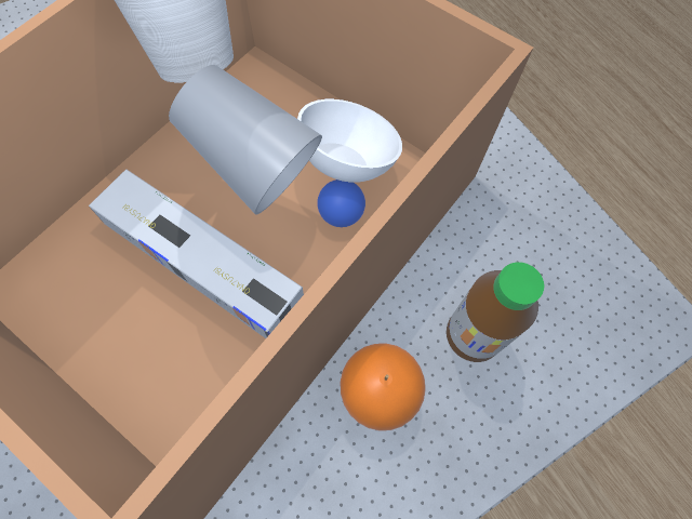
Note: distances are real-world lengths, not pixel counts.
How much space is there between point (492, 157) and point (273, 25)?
266mm

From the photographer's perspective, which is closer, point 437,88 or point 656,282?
point 437,88

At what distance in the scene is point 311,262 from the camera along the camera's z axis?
482 millimetres

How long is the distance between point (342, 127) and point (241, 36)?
16.6 cm

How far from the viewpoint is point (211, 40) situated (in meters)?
0.388

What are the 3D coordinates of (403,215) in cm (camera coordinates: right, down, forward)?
(3.8, -2.9, 34.3)

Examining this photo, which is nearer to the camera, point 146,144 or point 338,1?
point 338,1

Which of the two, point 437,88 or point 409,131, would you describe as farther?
point 409,131

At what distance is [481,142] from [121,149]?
13.59 inches

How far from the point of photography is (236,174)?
37.9 cm

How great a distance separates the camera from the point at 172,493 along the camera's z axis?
27.3cm

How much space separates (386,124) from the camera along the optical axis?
0.490m

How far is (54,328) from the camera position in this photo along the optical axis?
17.85 inches

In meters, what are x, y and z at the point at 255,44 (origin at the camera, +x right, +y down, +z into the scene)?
(-0.102, -0.243, 0.585)

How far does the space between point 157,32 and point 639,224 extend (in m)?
1.293

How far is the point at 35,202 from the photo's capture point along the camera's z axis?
462 millimetres

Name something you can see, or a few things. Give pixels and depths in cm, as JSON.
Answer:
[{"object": "box", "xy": [197, 253], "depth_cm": 44.4}, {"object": "bottle", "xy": [495, 311], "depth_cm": 35.9}, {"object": "ball", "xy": [341, 203], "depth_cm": 46.0}, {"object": "bowl", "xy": [350, 140], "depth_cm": 50.6}]

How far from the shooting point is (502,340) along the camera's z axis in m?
0.381
